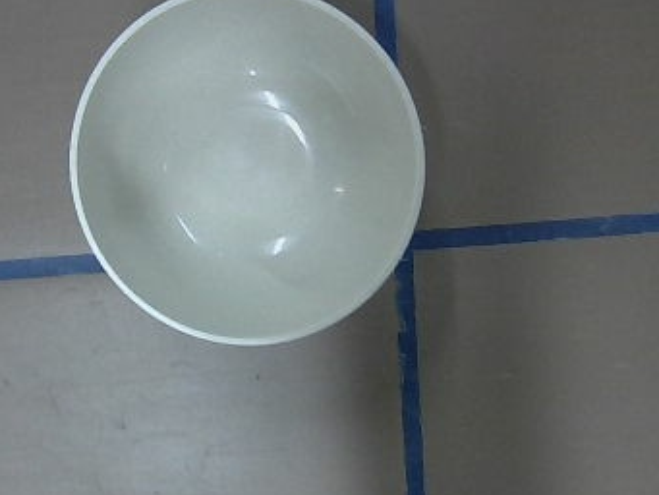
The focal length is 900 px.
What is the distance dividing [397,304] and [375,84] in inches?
4.65

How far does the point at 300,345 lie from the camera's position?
1.519 ft

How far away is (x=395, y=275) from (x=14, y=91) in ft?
0.688

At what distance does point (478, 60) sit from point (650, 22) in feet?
0.278

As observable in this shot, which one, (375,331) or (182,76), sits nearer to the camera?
(182,76)

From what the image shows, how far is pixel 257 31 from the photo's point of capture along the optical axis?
0.417m

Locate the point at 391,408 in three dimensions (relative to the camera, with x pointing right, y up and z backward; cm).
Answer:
(3.2, -8.5, -46.7)

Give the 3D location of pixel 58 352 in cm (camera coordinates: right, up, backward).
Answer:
(-14.0, -5.4, -45.5)

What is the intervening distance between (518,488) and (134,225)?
243 millimetres

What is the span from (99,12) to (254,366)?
0.626ft

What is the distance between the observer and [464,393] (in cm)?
46.8

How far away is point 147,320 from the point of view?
0.457 metres

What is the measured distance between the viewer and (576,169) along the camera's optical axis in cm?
45.8

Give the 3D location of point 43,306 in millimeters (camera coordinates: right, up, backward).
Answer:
(-146, -30, -453)

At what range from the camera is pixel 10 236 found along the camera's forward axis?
1.472 feet

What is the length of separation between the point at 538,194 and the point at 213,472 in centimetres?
22.1

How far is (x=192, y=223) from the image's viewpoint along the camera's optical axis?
1.490ft

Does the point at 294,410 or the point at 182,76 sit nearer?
the point at 182,76

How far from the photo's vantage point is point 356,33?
38.4 cm

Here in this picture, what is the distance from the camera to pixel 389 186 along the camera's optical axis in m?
0.414
